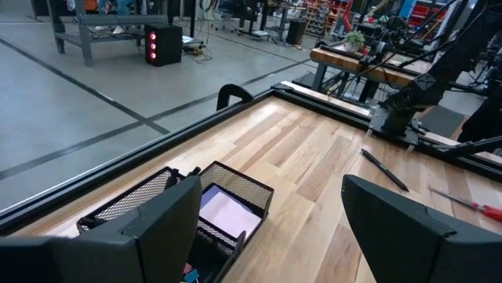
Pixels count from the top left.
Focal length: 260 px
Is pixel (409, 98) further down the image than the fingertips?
no

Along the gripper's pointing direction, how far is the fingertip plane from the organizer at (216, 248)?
about 0.148 meters

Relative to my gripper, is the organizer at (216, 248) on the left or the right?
left

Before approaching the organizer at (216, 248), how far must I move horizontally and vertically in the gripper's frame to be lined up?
left by 0.054 meters, down by 0.167 meters

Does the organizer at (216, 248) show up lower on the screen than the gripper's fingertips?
yes

